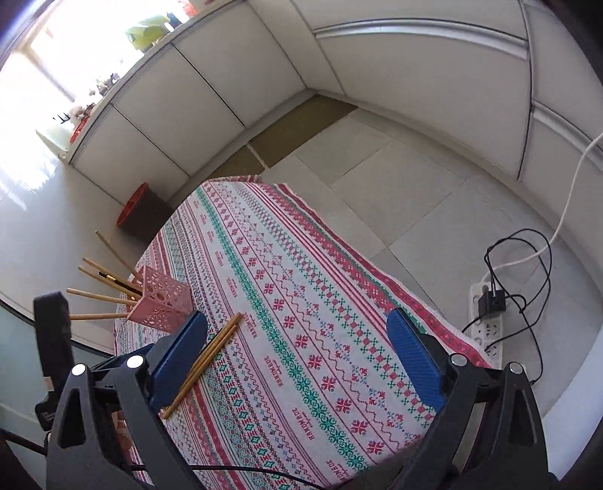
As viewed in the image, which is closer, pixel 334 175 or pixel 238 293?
pixel 238 293

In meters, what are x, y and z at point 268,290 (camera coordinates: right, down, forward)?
(-0.037, 0.053, 0.295)

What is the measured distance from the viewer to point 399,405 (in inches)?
6.24

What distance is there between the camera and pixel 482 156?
1.289 ft

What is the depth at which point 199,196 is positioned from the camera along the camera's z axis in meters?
0.523

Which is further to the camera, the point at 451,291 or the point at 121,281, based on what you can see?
the point at 451,291

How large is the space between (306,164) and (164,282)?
2.170ft

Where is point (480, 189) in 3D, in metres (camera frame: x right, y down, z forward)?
(0.469, -0.153, 0.447)

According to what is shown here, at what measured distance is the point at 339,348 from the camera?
21.5 centimetres

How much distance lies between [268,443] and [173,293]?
10.34 inches

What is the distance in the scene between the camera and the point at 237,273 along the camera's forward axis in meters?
0.337

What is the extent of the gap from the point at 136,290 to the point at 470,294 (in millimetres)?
608

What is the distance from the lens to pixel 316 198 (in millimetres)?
708

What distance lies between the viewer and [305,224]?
1.074 ft

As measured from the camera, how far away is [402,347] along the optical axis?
8.9cm

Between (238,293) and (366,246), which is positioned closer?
(238,293)

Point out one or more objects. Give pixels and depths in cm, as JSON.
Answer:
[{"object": "loose chopsticks", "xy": [205, 362], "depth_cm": 27.9}, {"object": "power strip", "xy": [488, 320], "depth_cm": 30.8}, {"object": "holder", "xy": [160, 302], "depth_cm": 29.0}]

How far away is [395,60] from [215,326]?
70.0cm
